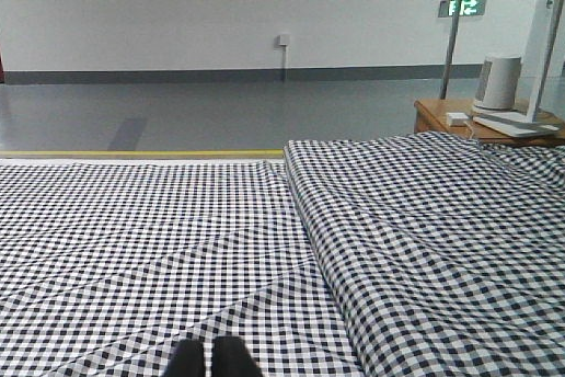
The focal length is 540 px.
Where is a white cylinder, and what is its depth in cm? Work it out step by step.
Location: (499, 76)
Endpoints: (492, 109), (502, 56)
Apparent size = sqrt((502 - 492)^2 + (109 - 56)^2) = 54 px
Physical size: about 17.2 cm
Distance from the camera = focal length * physical size / apparent size = 540 * 17.2 / 54 = 172.0 cm
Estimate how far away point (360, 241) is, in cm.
93.7
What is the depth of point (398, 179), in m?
1.17
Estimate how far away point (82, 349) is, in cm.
81.8
